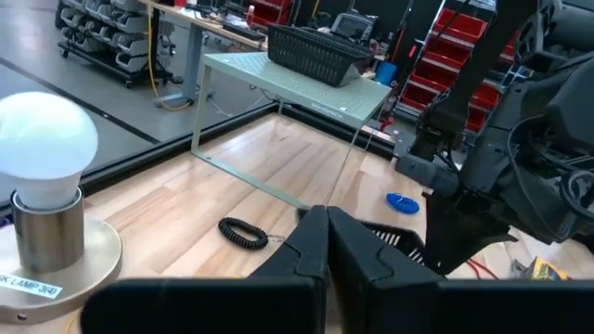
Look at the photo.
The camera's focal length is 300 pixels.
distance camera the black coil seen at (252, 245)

Around 33.4 cm

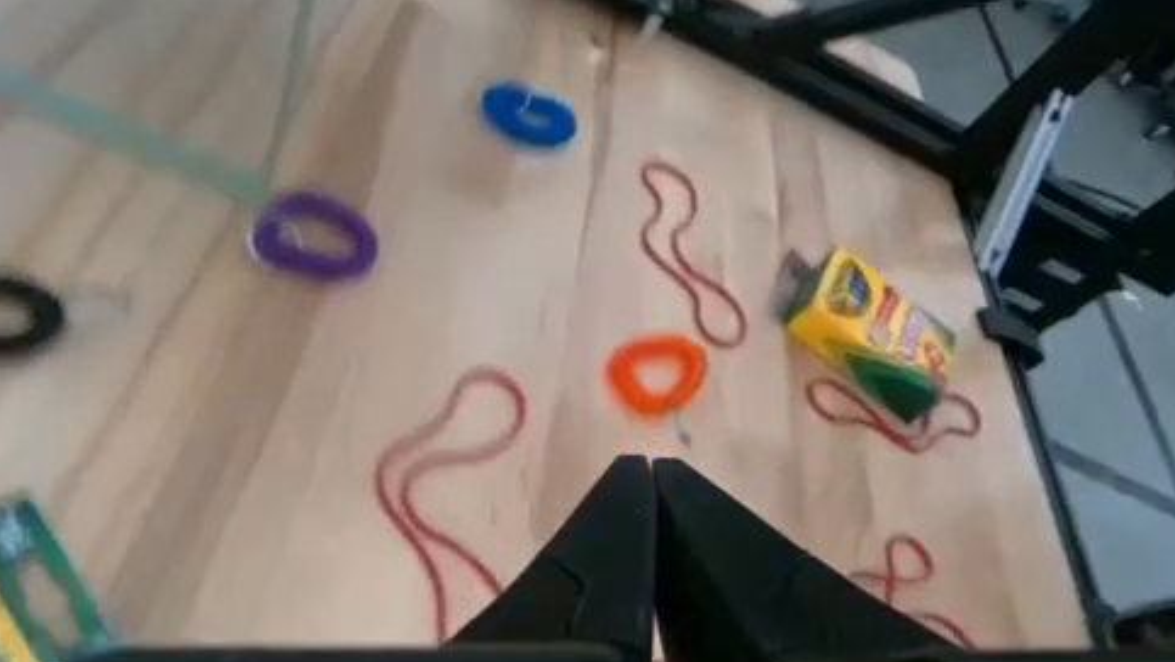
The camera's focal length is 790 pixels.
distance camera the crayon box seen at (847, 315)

Around 46.2 cm

